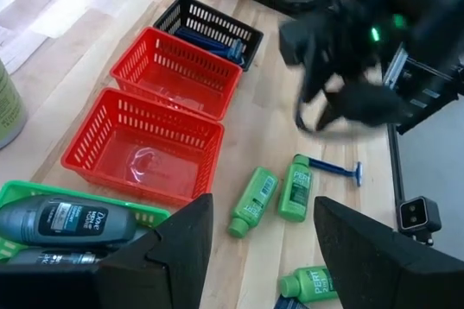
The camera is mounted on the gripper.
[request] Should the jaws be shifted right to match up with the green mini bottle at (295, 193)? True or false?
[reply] True.
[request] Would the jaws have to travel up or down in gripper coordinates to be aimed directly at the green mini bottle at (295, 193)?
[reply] Down.
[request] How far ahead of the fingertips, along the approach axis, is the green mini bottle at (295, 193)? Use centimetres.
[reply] Approximately 24.2 centimetres.
